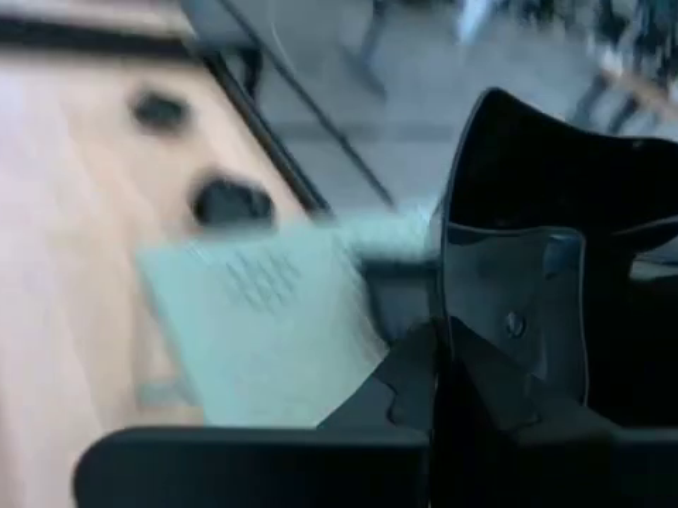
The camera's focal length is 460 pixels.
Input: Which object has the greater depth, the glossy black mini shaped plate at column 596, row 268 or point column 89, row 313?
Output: point column 89, row 313
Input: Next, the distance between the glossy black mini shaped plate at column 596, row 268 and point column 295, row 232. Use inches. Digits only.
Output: 7.3
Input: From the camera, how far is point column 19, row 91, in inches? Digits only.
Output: 21.1
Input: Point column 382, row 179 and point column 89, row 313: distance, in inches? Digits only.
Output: 78.7
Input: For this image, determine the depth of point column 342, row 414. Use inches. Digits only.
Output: 2.4
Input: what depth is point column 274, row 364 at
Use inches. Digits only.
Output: 8.7
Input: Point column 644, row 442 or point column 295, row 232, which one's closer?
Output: point column 644, row 442
